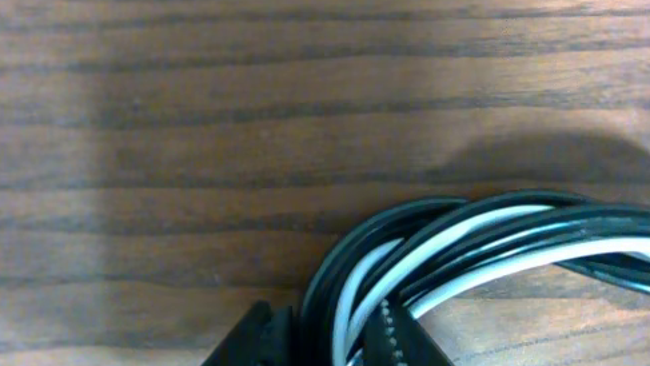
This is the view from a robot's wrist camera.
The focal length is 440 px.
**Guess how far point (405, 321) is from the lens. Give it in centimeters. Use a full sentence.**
From the lens, point (405, 321) is about 8.2 cm away.

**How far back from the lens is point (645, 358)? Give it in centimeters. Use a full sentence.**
Point (645, 358) appears at a camera distance of 11.7 cm.

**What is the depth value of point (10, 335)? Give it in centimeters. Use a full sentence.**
From the lens, point (10, 335) is about 9.6 cm away.

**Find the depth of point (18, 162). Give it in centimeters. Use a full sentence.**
The camera sees point (18, 162) at a depth of 9.1 cm.

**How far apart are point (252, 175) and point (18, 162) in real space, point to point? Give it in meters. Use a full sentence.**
A string stretched from point (252, 175) to point (18, 162) would measure 0.049 m.

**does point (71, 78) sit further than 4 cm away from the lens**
Yes

